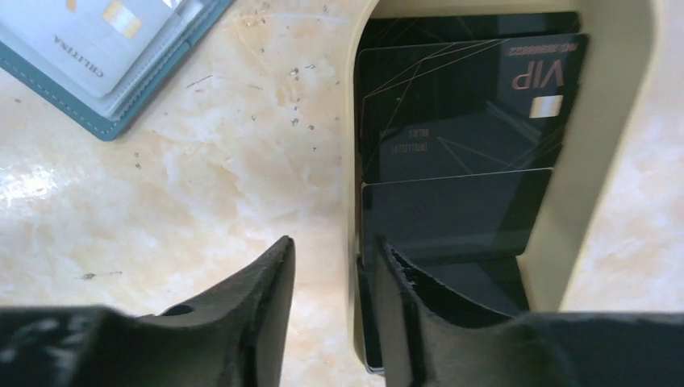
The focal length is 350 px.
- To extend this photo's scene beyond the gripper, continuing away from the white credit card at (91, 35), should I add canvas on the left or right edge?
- right
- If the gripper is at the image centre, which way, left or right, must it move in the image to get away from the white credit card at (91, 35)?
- right
